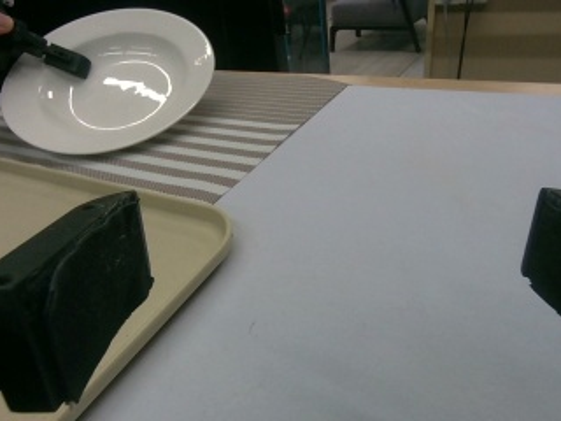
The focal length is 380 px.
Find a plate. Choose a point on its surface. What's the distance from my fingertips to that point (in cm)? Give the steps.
Where the fingertips would meet: at (338, 232), depth ≈ 11.2 cm
Plate: at (104, 79), depth ≈ 41.6 cm
Ahead = object depth - fingertip depth = 41.6 - 11.2 = 30.4 cm
Right of the fingertips ≈ -23.2 cm
Down from the fingertips ≈ -15.0 cm
Total distance = √(ahead² + right² + down²) = √(30.4² + (-23.2)² + (-15.0)²) = 41.1 cm
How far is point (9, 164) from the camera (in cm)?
33.3
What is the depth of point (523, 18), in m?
1.234
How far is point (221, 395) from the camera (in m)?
0.153
